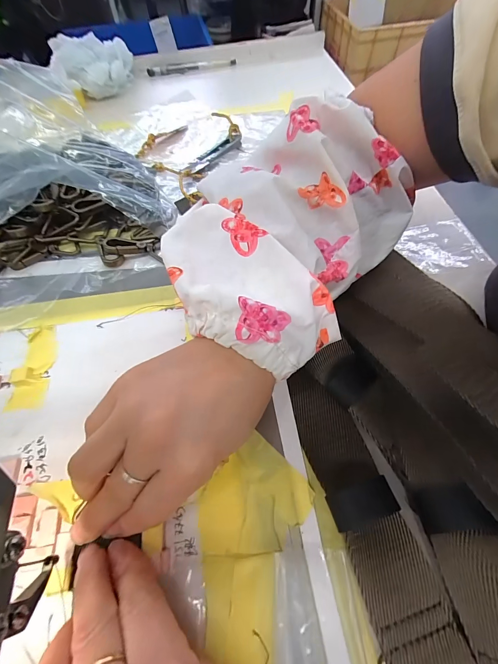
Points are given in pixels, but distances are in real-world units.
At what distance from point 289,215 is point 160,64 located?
0.519 metres

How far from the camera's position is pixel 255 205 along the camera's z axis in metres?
0.189

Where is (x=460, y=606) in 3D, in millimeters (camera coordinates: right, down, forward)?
(95, 123, 138)

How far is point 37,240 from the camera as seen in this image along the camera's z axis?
28.3 centimetres

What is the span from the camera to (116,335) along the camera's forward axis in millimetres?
238

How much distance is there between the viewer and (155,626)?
11.6 cm

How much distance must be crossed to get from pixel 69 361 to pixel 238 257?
152 millimetres

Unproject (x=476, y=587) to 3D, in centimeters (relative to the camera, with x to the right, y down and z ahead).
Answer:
(9.9, 11.1, 13.3)

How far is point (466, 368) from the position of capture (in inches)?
6.10

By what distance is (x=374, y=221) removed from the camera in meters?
0.213

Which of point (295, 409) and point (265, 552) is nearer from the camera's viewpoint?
point (265, 552)

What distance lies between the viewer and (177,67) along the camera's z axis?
1.689ft

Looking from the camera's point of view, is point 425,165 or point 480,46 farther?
point 425,165

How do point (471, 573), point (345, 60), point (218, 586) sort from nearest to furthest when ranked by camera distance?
point (471, 573) < point (218, 586) < point (345, 60)

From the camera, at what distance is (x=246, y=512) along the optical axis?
170 millimetres

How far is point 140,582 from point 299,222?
0.645 ft

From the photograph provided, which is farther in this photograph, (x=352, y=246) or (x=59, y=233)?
(x=59, y=233)

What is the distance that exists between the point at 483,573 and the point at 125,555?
0.161 meters

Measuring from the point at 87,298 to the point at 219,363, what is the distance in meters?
0.158

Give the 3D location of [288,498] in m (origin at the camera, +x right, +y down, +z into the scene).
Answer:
(0.022, 0.094, 0.173)

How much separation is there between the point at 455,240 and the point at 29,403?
37.2 cm

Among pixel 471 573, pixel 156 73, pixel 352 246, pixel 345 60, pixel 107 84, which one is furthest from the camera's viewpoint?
pixel 345 60

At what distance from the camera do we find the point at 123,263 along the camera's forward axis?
27.5 centimetres
